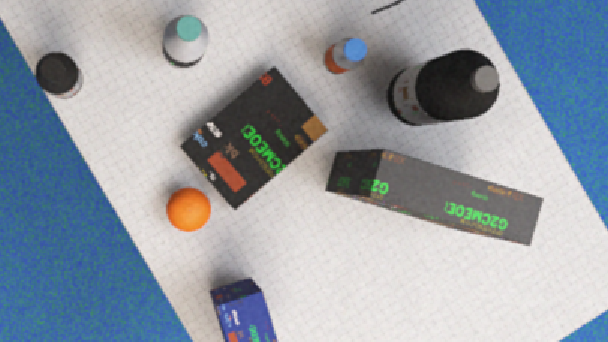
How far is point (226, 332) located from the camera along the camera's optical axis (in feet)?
4.169

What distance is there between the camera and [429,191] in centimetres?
116.7

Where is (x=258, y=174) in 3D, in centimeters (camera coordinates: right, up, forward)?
(-6.5, -0.5, 139.8)

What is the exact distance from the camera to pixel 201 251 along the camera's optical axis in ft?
4.658

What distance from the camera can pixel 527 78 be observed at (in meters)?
2.378

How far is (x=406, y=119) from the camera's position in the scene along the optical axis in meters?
1.423

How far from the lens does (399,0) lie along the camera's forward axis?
145.8 cm

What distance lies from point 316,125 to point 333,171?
0.237ft

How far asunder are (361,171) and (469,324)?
14.75 inches

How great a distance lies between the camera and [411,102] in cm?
134.0

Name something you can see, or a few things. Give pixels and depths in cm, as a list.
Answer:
- box (246, 327): 127.5 cm
- bottle (184, 42): 121.7 cm

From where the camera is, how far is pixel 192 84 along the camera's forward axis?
4.645 feet

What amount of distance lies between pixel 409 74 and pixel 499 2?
1.092 m

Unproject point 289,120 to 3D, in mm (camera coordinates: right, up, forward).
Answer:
(-20, 72, 1405)
